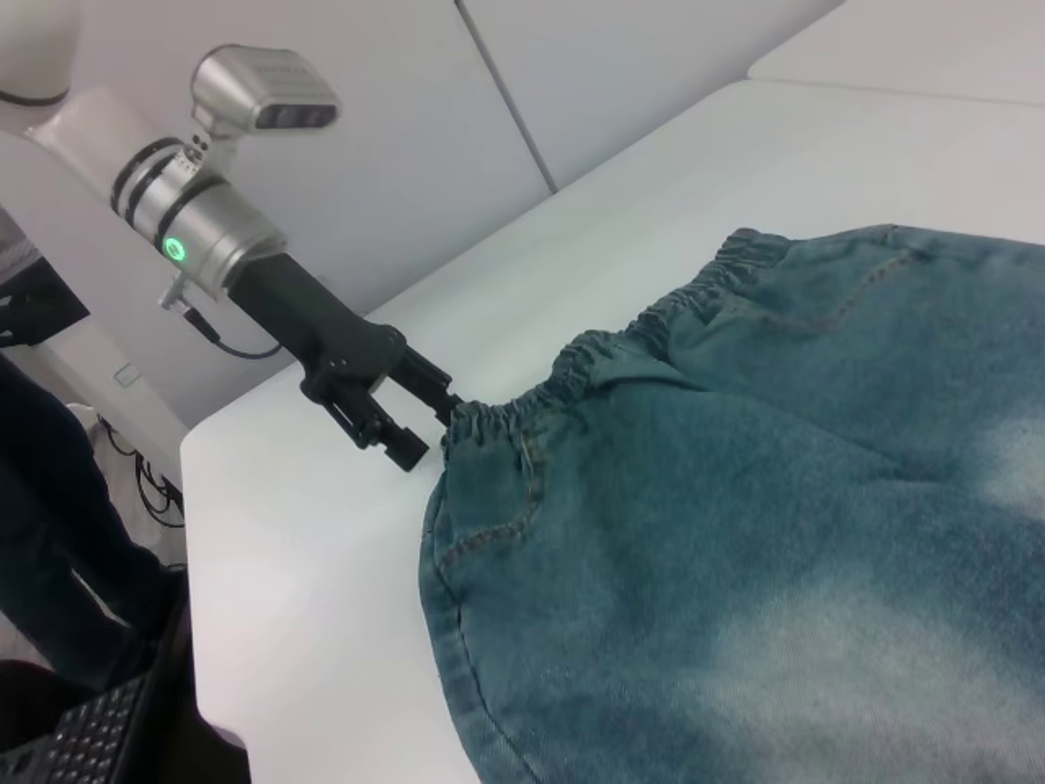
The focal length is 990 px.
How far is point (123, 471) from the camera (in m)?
2.376
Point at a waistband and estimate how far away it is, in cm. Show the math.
Location: (637, 343)
Endpoints: (471, 439), (789, 239)
Size in the image = √((789 − 471)² + (439 − 239)²) = 376 px
Real size ≈ 23.1 cm
Depth = focal length × real size ÷ size in the image = 990 × 23.1 ÷ 376 = 60.8 cm
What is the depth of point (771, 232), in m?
0.637
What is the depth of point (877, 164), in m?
0.644
